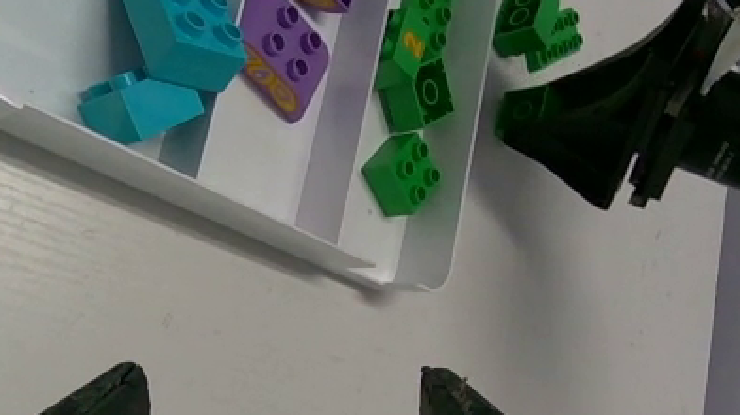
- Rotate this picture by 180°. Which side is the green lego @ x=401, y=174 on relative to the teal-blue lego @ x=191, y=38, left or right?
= left
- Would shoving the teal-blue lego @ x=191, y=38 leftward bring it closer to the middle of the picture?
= no
